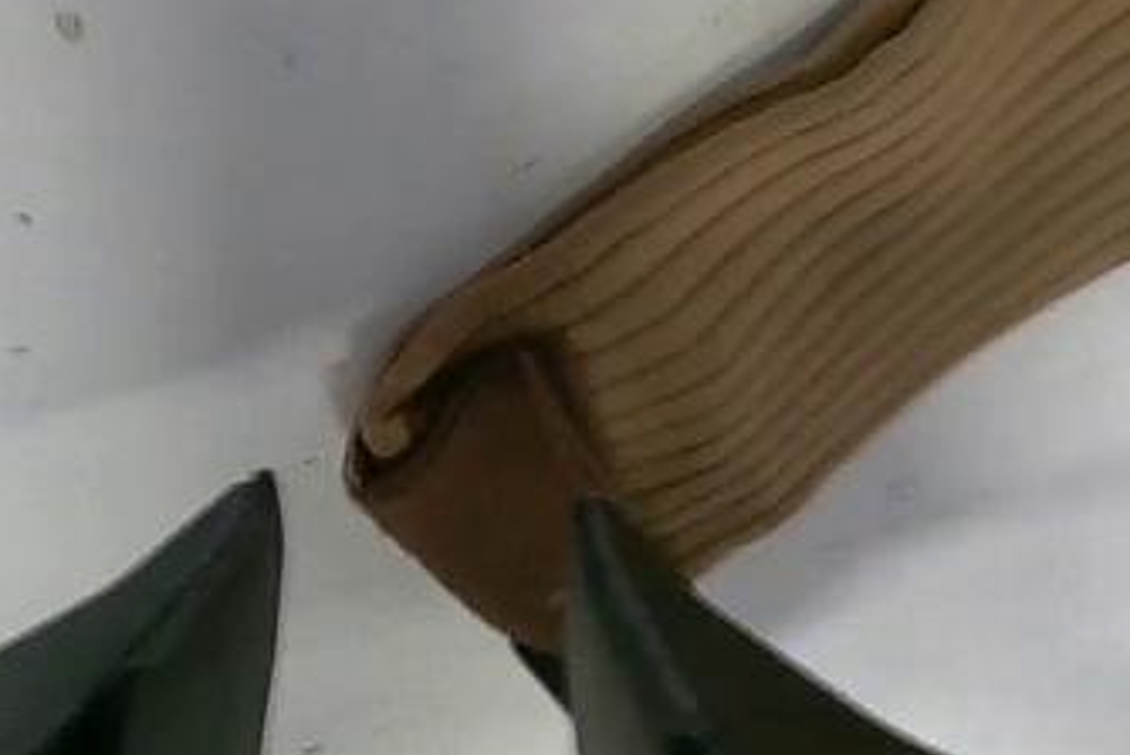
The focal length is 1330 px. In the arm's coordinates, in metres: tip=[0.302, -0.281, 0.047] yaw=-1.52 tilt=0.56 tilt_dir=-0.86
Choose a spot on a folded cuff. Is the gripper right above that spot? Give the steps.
Folded cuff: pixel (482, 455)
Spot straight below the gripper: (315, 368)
Offset right in the image ≈ 0.020 m
Offset up in the image ≈ -0.013 m
Image right, in the arm's axes = (cos(yaw), sin(yaw)) = (cos(-1.52), sin(-1.52)) = (0.051, -0.999)
Image up, in the arm's axes = (-sin(yaw), cos(yaw)) = (0.999, 0.051)
Move = offset right × image right + offset up × image up = 0.020 × (0.051, -0.999) + (-0.013) × (0.999, 0.051) = (-0.012, -0.021) m
Target = tip + move = (0.302, -0.281) + (-0.012, -0.021) = (0.290, -0.302) m
Distance to move = √((-0.012)² + (-0.021)²) = 0.024 m
Lined up (within 0.02 m)? 0.024 ≥ 0.02, so no
